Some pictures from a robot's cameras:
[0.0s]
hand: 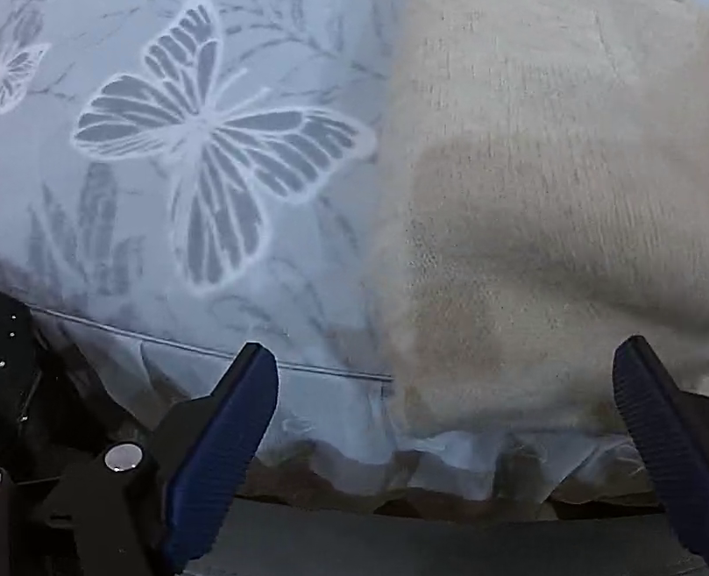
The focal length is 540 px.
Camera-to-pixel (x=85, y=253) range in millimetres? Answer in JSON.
{"estimate_mm": 248}

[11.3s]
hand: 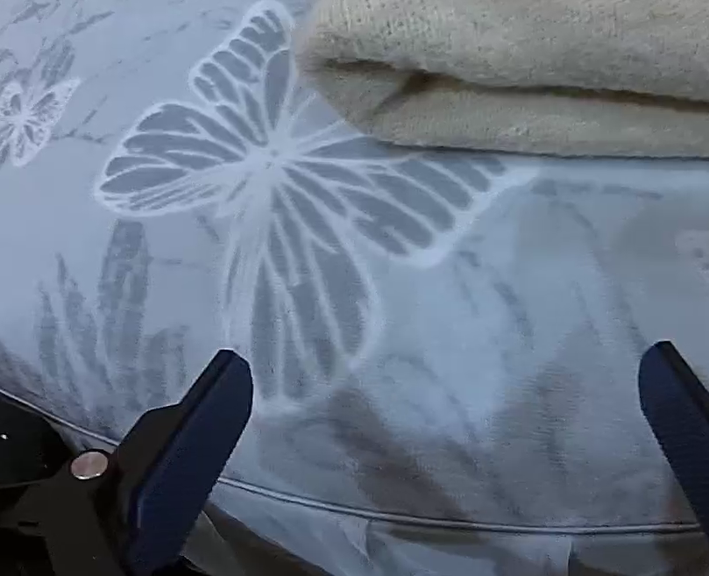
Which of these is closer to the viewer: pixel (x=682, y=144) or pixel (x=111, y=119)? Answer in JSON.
{"estimate": "pixel (x=682, y=144)"}

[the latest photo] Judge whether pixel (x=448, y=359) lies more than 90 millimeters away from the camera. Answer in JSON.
{"estimate": true}

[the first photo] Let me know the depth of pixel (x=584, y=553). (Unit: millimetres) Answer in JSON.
{"estimate_mm": 205}

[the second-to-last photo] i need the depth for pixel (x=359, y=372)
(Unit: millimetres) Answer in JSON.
{"estimate_mm": 246}

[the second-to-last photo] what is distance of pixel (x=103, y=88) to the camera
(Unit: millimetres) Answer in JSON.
{"estimate_mm": 267}

